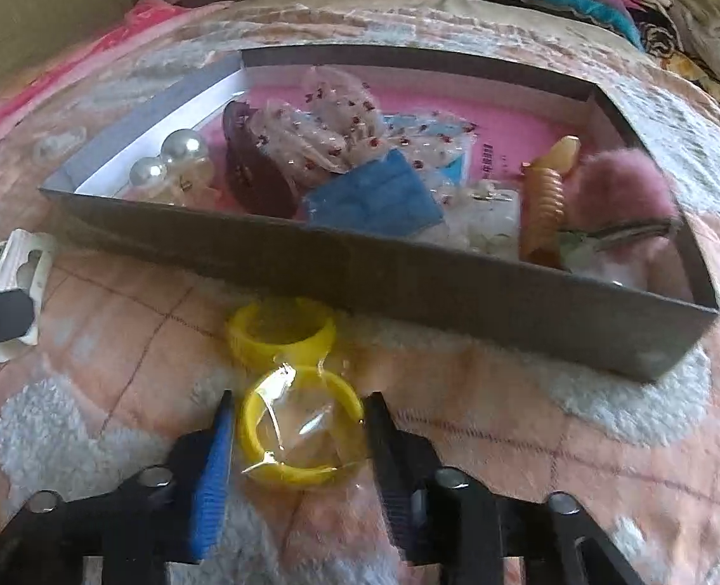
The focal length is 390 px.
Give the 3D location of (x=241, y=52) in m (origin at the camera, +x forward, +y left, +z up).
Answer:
(0.287, 0.097, 0.215)

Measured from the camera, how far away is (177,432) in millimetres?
111

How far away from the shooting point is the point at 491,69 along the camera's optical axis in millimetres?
248

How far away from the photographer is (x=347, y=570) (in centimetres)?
8.7

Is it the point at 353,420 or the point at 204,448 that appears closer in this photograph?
the point at 204,448

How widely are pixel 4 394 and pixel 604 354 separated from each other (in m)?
0.241

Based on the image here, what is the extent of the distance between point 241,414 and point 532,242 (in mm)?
119

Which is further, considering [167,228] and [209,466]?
[167,228]

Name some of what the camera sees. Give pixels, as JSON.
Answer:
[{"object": "clip", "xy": [11, 283]}, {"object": "yellow ring", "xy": [300, 429]}]

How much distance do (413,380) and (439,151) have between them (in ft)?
0.344

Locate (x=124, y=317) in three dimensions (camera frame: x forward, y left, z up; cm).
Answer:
(13.9, 9.6, -1.0)

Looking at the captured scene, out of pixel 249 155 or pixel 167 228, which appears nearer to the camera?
pixel 167 228

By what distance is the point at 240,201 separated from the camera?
0.574 ft

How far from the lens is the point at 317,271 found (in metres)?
0.126

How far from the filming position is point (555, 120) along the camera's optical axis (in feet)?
0.802

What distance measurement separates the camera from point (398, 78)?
0.271 m

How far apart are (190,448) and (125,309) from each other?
86mm

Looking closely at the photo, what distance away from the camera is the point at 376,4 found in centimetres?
64.0
